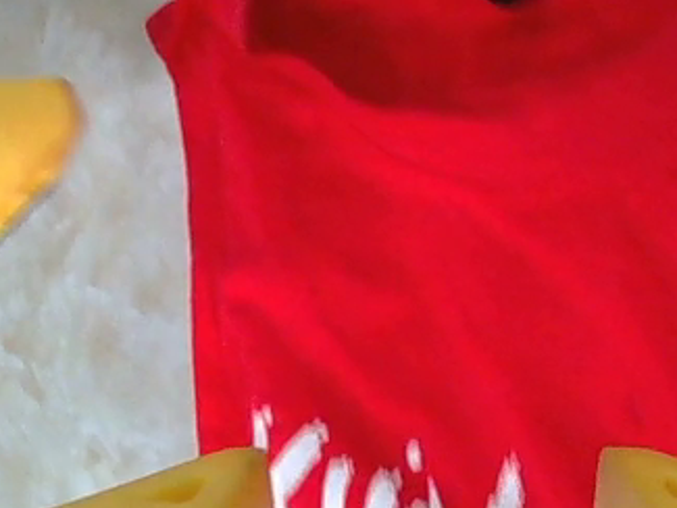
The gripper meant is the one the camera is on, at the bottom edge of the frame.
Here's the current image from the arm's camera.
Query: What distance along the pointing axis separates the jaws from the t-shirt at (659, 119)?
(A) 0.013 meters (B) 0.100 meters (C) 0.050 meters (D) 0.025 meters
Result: B
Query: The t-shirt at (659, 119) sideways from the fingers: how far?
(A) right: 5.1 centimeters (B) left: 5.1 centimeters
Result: A
